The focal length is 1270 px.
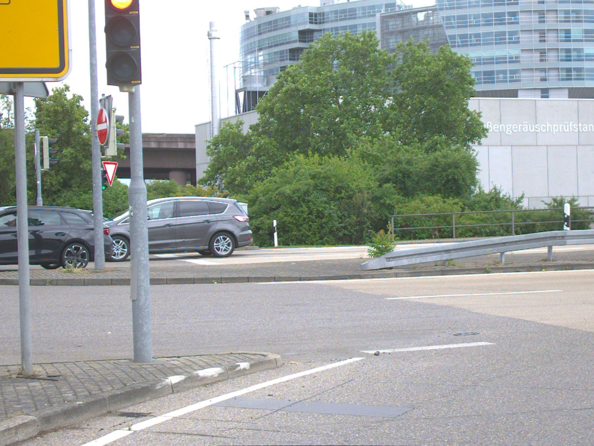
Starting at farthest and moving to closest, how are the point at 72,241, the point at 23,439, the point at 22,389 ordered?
the point at 72,241
the point at 22,389
the point at 23,439

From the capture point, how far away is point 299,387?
1045 centimetres

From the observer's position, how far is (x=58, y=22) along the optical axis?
404 inches

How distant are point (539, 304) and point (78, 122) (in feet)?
133

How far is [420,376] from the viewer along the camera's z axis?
11.1 metres

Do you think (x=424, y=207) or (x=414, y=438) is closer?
(x=414, y=438)

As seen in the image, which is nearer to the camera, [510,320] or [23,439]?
[23,439]

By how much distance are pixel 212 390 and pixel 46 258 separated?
18.3m

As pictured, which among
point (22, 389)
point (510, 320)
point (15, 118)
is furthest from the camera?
point (15, 118)

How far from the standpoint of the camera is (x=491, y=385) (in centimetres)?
1055

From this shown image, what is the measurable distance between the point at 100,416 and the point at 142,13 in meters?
3.81

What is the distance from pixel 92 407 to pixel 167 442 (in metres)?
0.83

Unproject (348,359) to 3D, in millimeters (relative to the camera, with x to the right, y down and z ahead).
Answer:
(503, 1331, 12495)

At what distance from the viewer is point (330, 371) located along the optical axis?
11553 mm

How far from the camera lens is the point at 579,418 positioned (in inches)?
347

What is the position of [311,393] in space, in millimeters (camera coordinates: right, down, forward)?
(117, 1339, 10094)

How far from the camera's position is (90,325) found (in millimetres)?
16132

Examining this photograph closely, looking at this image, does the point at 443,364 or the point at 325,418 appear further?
the point at 443,364

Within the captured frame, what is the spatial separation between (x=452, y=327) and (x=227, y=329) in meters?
2.74

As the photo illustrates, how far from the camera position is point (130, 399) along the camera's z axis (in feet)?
29.7

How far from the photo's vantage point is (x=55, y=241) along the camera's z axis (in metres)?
27.9

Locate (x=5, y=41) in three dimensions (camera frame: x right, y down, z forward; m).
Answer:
(-2.33, -1.43, 10.15)

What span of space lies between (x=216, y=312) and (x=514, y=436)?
9.95 metres
